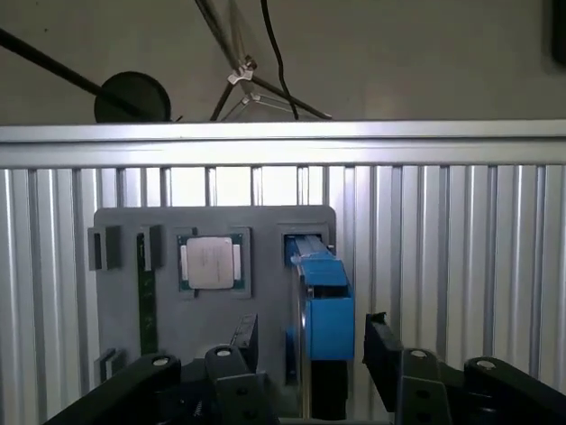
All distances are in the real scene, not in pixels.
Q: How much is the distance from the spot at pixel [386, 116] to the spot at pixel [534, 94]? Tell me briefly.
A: Roughly 451mm.
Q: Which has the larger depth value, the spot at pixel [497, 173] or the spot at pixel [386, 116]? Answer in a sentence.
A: The spot at pixel [386, 116] is deeper.
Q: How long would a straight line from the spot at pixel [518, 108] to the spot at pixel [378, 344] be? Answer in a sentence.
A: It comes to 1213mm.
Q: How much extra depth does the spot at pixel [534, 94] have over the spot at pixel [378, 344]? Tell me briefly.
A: Something like 940mm.
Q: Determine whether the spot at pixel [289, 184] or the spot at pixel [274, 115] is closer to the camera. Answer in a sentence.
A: It's the spot at pixel [289, 184].
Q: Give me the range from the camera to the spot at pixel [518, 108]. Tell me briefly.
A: Approximately 1071mm.
